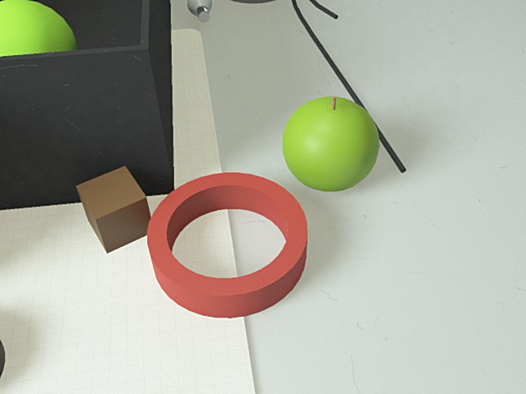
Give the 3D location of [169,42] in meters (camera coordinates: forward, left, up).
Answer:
(0.536, 0.084, 0.140)

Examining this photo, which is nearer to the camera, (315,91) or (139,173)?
(139,173)

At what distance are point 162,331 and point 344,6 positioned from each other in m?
0.401

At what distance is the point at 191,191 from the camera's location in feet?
1.294

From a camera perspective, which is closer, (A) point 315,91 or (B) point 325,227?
(B) point 325,227

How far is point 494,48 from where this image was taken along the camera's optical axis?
55.1cm

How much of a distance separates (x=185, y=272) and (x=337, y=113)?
0.470 ft

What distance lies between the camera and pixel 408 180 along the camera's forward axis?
17.14 inches

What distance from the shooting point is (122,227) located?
38.2cm

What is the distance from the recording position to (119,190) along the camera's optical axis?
0.382m

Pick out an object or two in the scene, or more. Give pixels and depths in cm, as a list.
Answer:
- bulb (200, 9): 57.4 cm

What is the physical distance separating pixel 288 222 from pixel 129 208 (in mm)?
100

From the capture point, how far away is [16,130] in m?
0.370

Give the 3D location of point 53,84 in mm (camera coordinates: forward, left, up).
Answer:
(349, 123, 66)

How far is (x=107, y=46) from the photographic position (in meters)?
0.555

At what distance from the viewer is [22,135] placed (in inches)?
14.68

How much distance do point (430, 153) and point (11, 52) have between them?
0.303 metres

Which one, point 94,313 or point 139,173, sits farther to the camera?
point 139,173
